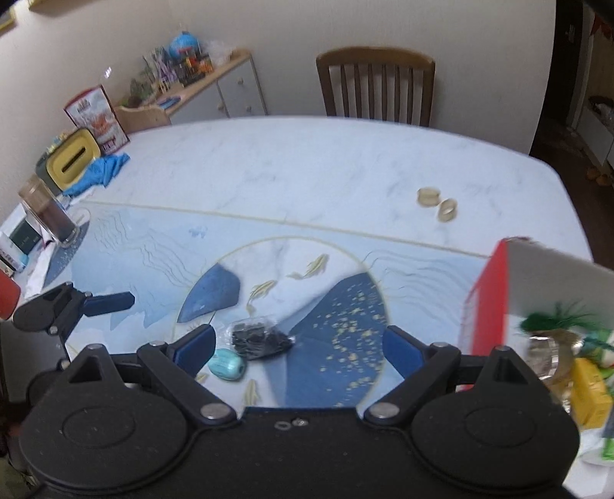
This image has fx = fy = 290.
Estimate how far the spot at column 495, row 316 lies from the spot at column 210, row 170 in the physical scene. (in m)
0.504
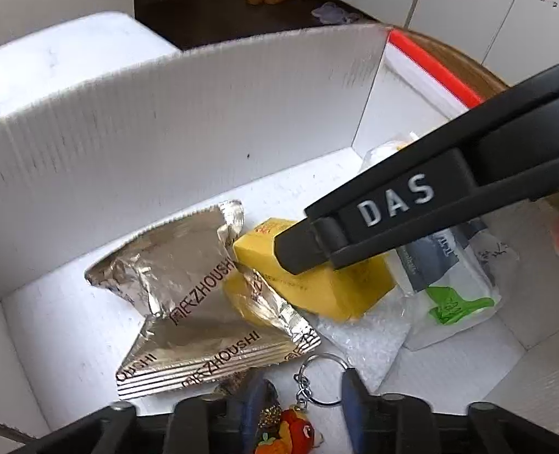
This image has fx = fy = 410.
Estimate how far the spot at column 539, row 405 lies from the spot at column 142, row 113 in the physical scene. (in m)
0.219
